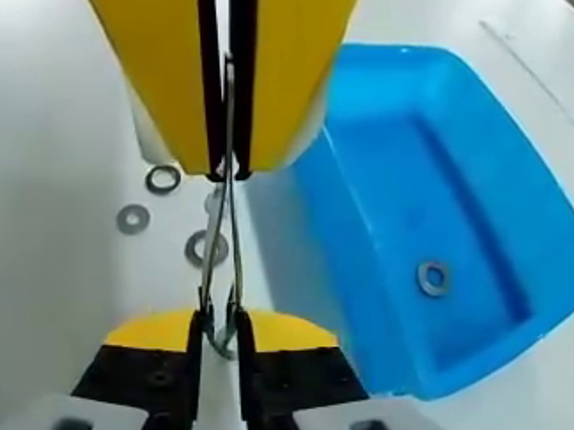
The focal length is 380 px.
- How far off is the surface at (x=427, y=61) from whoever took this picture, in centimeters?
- I'd say 20.5 cm.
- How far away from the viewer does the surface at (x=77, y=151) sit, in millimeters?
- Around 179 mm.
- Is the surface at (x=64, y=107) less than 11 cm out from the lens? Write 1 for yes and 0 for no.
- 0
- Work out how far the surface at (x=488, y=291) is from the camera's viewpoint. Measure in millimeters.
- It's 176 mm away.
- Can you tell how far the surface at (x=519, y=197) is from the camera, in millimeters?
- 176 mm from the camera.
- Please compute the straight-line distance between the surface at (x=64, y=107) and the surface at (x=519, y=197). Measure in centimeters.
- 27.1 cm or so.
